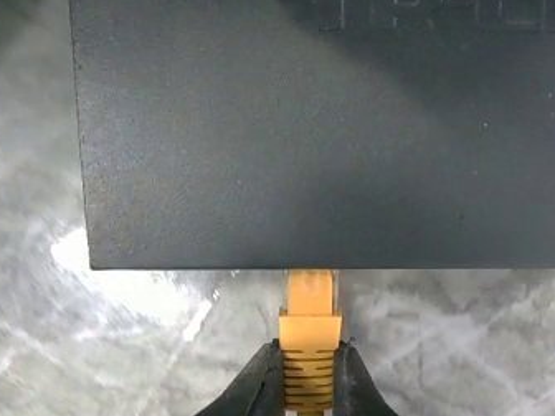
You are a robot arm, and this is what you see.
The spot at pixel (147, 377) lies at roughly 159 mm from the camera.
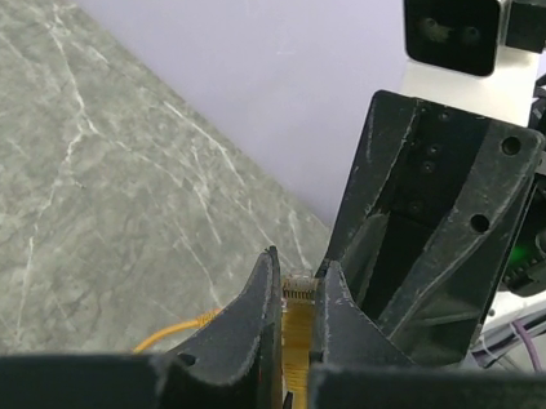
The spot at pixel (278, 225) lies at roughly 666 mm from the camera.
